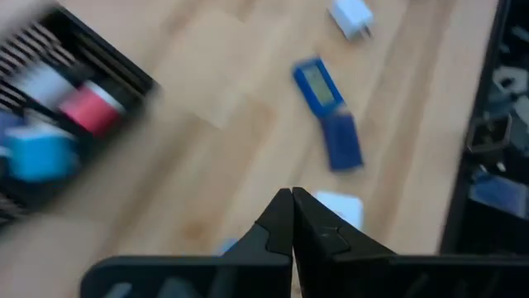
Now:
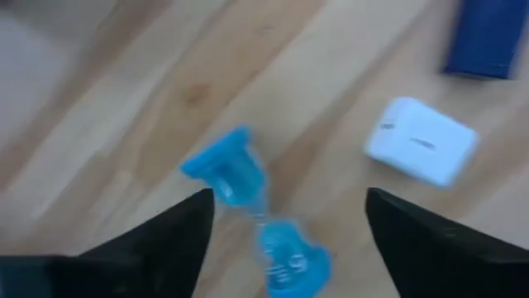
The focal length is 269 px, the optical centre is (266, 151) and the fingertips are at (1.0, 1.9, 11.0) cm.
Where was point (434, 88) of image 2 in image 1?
[330, 180]
